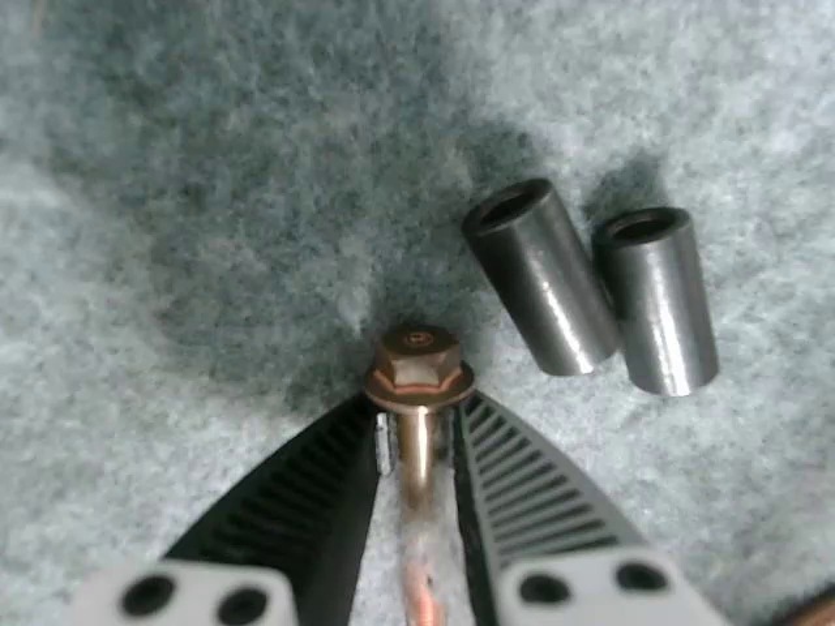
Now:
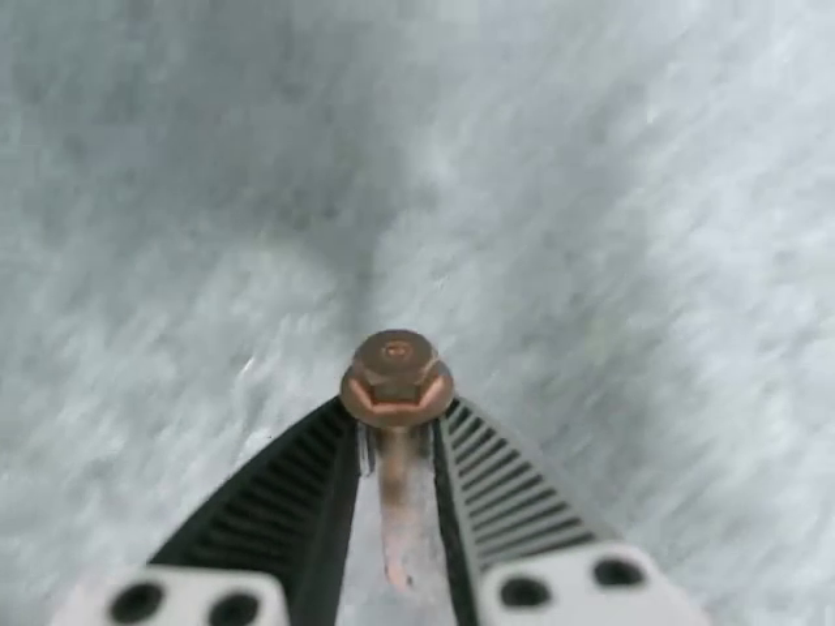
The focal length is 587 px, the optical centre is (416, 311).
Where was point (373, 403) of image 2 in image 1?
moved
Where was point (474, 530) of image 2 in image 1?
on the gripper
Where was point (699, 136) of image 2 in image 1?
out of view
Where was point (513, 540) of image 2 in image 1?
on the gripper
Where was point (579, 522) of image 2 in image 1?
on the gripper
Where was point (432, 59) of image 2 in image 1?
out of view
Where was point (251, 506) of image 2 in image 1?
on the gripper
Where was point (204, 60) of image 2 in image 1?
out of view
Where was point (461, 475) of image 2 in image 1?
on the gripper
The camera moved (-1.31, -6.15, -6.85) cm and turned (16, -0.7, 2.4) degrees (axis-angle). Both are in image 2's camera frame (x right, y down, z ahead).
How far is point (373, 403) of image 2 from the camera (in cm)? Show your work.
Match in image 1: it moved, so can't triangulate
Estimated depth ~ 11.0 cm
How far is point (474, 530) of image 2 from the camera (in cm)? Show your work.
Match in image 1: it moves with the camera, so can't triangulate
Estimated depth ~ 8.7 cm
